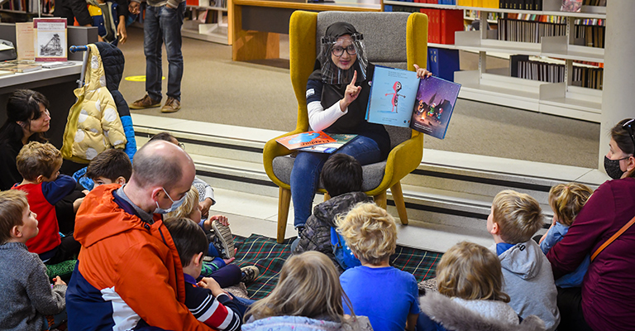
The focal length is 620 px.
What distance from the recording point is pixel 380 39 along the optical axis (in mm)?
3350

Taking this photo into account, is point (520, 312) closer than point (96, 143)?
Yes

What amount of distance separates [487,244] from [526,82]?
3072mm

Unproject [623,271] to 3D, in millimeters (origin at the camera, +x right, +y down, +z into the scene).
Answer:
(957, 330, 1944)

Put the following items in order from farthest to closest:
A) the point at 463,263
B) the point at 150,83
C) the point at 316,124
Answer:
1. the point at 150,83
2. the point at 316,124
3. the point at 463,263

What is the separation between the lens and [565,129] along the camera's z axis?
4.83 meters

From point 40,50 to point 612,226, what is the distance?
346 centimetres

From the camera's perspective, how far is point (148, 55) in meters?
5.19

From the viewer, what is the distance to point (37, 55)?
155 inches

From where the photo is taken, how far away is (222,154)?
14.3ft

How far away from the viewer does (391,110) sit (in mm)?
3082

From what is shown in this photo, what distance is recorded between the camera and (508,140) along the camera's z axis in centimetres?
450

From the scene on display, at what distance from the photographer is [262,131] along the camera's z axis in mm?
4520

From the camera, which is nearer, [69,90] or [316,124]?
[316,124]

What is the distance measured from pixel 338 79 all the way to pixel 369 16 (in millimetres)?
438

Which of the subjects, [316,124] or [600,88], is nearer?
[316,124]

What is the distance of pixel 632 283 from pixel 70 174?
304 cm

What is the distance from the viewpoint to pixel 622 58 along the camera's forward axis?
3568 millimetres

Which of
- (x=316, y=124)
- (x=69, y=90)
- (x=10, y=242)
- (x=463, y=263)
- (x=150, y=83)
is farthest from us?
(x=150, y=83)

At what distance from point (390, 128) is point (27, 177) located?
1.85m

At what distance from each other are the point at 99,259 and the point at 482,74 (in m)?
5.23

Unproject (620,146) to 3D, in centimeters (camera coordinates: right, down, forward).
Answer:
(103, -6, 211)

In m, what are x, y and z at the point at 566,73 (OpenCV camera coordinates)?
(2.22, -0.82, 5.52)
